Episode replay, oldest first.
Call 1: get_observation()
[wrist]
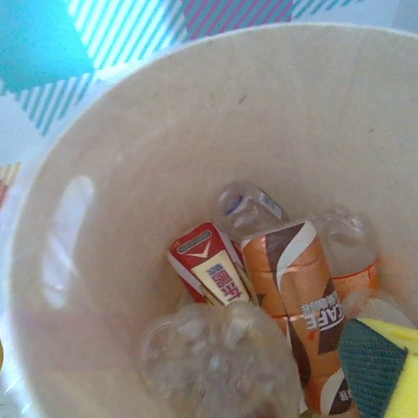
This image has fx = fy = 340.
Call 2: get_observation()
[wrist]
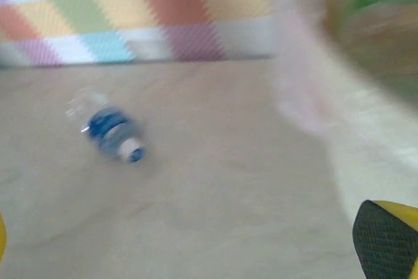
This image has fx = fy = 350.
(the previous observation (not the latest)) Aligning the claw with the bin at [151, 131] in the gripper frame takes 1.2 centimeters to the left and 1.3 centimeters up.
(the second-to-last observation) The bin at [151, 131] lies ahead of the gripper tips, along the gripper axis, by 18.6 centimeters.
